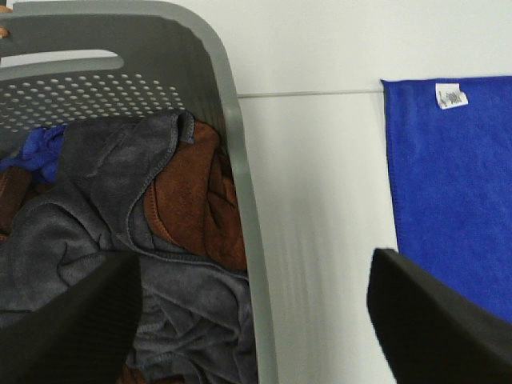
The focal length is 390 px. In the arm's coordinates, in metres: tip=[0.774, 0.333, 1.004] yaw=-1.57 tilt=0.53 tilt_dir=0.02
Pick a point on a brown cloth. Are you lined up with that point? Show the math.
Brown cloth: pixel (190, 204)
Going straight down, the gripper lands at: (252, 261)
Offset right in the picture ≈ -0.053 m
Offset up in the picture ≈ 0.043 m
Picture right, in the arm's axes = (cos(yaw), sin(yaw)) = (cos(-1.57), sin(-1.57)) = (0.001, -1.000)
Picture up, in the arm's axes = (-sin(yaw), cos(yaw)) = (1.000, 0.001)
Move = offset right * picture right + offset up * picture up = -0.053 * (0.001, -1.000) + 0.043 * (1.000, 0.001) = (0.043, 0.053) m
New position = tip + move = (0.774, 0.333) + (0.043, 0.053) = (0.817, 0.386) m
Length of the move = sqrt(0.043^2 + 0.053^2) = 0.068 m
Lined up (within 0.02 m)? 0.068 >= 0.02, so no
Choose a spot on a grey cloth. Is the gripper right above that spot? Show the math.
Grey cloth: pixel (196, 332)
Going straight down, the gripper lands at: (252, 261)
Offset right in the picture ≈ -0.046 m
Offset up in the picture ≈ -0.066 m
Picture right, in the arm's axes = (cos(yaw), sin(yaw)) = (cos(-1.57), sin(-1.57)) = (0.001, -1.000)
Picture up, in the arm's axes = (-sin(yaw), cos(yaw)) = (1.000, 0.001)
Move = offset right * picture right + offset up * picture up = -0.046 * (0.001, -1.000) + (-0.066) * (1.000, 0.001) = (-0.066, 0.046) m
New position = tip + move = (0.774, 0.333) + (-0.066, 0.046) = (0.708, 0.379) m
Length of the move = sqrt((-0.066)^2 + 0.046^2) = 0.080 m
Lined up (within 0.02 m)? 0.080 >= 0.02, so no
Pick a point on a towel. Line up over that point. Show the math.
Towel: pixel (450, 155)
Going straight down, the gripper lands at: (252, 261)
Offset right in the picture ≈ 0.207 m
Offset up in the picture ≈ 0.102 m
Picture right, in the arm's axes = (cos(yaw), sin(yaw)) = (cos(-1.57), sin(-1.57)) = (0.001, -1.000)
Picture up, in the arm's axes = (-sin(yaw), cos(yaw)) = (1.000, 0.001)
Move = offset right * picture right + offset up * picture up = 0.207 * (0.001, -1.000) + 0.102 * (1.000, 0.001) = (0.102, -0.207) m
New position = tip + move = (0.774, 0.333) + (0.102, -0.207) = (0.876, 0.126) m
Length of the move = sqrt(0.102^2 + (-0.207)^2) = 0.231 m
Lined up before the move (within 0.02 m)? 0.231 >= 0.02, so no
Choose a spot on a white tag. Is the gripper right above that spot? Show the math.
White tag: pixel (450, 96)
Going straight down, the gripper lands at: (252, 261)
Offset right in the picture ≈ 0.212 m
Offset up in the picture ≈ 0.167 m
Picture right, in the arm's axes = (cos(yaw), sin(yaw)) = (cos(-1.57), sin(-1.57)) = (0.001, -1.000)
Picture up, in the arm's axes = (-sin(yaw), cos(yaw)) = (1.000, 0.001)
Move = offset right * picture right + offset up * picture up = 0.212 * (0.001, -1.000) + 0.167 * (1.000, 0.001) = (0.167, -0.212) m
New position = tip + move = (0.774, 0.333) + (0.167, -0.212) = (0.941, 0.121) m
Length of the move = sqrt(0.167^2 + (-0.212)^2) = 0.270 m
Lined up (within 0.02 m)? 0.270 >= 0.02, so no
